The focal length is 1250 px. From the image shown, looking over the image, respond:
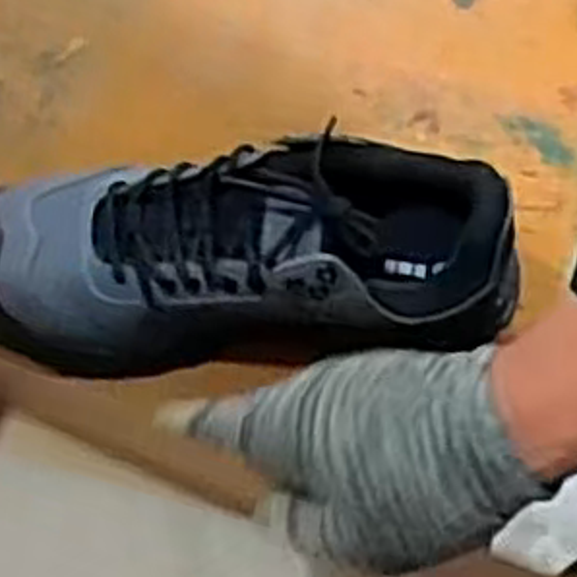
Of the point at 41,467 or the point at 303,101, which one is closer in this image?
the point at 41,467

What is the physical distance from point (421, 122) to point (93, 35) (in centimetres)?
21.2

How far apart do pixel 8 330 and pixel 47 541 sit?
112 millimetres

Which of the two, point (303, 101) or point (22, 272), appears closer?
point (22, 272)

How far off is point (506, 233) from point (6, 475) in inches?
10.66

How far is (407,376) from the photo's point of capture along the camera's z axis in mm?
490

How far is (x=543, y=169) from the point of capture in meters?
0.76

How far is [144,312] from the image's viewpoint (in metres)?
0.63

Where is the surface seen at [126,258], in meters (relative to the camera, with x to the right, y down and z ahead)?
(-0.081, -0.015, 0.628)

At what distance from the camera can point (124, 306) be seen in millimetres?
626

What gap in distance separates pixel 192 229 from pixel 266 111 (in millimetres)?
163

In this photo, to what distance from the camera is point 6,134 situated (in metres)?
0.75

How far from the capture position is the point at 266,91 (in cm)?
77.5

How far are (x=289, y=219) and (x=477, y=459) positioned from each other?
204 millimetres

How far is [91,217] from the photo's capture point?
2.086 feet

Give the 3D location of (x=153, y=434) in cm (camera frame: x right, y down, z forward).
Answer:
(-6.8, 7.4, 63.7)

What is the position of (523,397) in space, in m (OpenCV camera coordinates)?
(0.082, 0.038, 0.454)

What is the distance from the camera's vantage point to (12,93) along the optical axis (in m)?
0.76

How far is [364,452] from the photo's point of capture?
46.7 cm

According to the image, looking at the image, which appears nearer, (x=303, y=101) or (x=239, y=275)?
(x=239, y=275)

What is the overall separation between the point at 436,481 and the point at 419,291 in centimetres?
17.5
